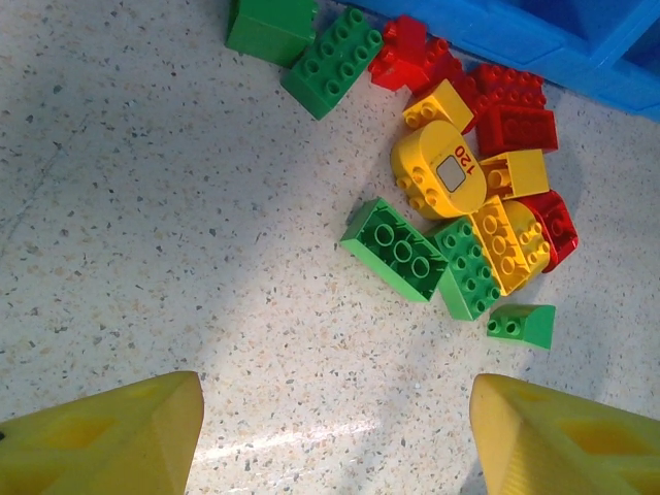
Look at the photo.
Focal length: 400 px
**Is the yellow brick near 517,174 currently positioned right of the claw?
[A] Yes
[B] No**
[A]

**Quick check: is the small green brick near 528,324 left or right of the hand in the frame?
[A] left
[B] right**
[B]

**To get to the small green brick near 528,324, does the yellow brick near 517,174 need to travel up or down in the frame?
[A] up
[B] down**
[B]

